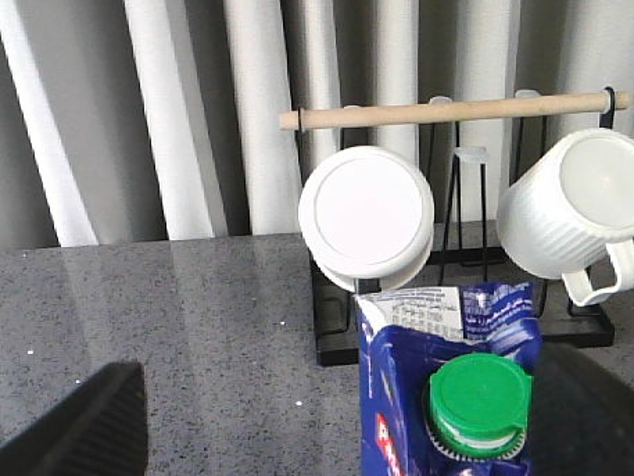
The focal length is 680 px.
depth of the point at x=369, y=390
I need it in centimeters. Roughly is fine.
25 cm
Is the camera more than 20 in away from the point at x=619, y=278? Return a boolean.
false
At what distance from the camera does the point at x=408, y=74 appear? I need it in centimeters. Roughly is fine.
60 cm
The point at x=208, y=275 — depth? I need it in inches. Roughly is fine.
25 in
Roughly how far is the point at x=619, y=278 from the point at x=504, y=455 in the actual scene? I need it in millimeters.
252 mm
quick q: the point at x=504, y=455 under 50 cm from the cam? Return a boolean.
true
